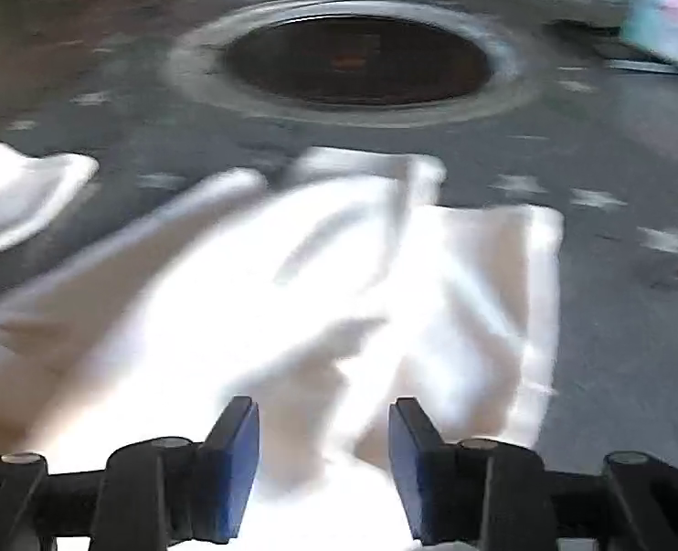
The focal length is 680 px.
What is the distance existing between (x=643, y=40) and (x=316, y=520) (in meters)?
0.515

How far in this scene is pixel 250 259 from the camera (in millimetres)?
283

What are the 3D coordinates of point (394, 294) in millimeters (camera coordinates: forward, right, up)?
(282, 23, -8)

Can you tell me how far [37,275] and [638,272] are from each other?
29.6 cm

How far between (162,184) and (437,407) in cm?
21.7

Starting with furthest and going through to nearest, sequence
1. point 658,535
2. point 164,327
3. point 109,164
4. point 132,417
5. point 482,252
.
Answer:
point 109,164, point 482,252, point 164,327, point 132,417, point 658,535

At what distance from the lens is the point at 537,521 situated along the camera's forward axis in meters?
0.074

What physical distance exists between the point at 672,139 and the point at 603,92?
8.0 cm

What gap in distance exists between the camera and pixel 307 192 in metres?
0.324

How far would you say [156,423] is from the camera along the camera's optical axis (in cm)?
22.0

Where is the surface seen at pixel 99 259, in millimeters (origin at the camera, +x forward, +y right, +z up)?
(301, -111, 7)

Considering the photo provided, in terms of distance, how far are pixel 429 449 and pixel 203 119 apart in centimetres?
38.2

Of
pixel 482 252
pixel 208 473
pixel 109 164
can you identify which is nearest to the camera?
pixel 208 473

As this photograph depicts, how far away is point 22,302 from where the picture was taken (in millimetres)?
282

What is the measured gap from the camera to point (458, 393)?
0.248 metres

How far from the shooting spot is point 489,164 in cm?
39.7

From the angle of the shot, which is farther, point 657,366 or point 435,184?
point 435,184

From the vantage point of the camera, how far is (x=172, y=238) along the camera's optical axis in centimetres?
30.6

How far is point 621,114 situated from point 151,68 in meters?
0.373

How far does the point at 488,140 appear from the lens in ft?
1.389

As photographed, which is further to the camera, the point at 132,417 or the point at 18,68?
the point at 18,68

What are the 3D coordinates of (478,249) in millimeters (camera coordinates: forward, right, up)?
(311, 65, 12)

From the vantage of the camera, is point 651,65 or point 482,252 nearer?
point 482,252
